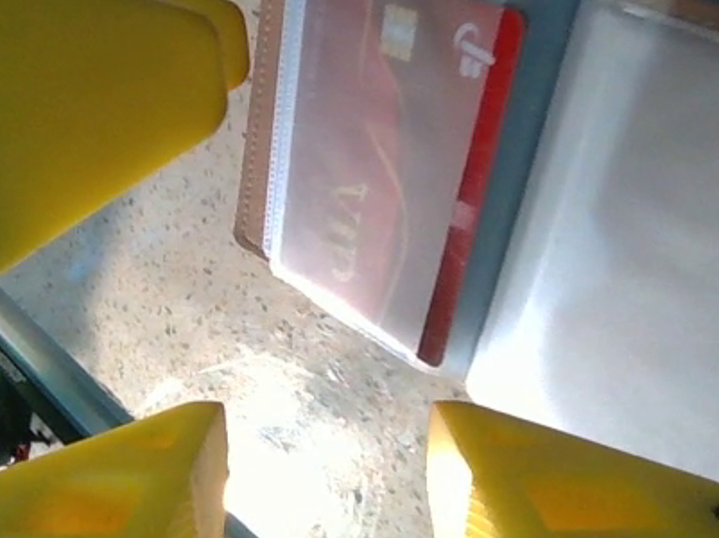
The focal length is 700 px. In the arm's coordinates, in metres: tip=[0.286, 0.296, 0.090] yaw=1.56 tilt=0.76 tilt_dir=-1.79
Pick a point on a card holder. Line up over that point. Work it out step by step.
Card holder: pixel (673, 205)
Going straight down, the gripper lands at: (555, 269)
Error right in the picture ≈ 0.021 m
Error up in the picture ≈ 0.018 m
Picture right, in the arm's axes = (cos(yaw), sin(yaw)) = (cos(1.56), sin(1.56)) = (0.011, 1.000)
Picture up, in the arm's axes = (-sin(yaw), cos(yaw)) = (-1.000, 0.011)
Move = error right × picture right + error up × picture up = 0.021 × (0.011, 1.000) + 0.018 × (-1.000, 0.011) = (-0.018, 0.021) m
Target = tip + move = (0.286, 0.296) + (-0.018, 0.021) = (0.268, 0.317) m
Length of the move = √((-0.018)² + 0.021²) = 0.028 m
Already lined up (within 0.02 m)? 0.028 ≥ 0.02, so no
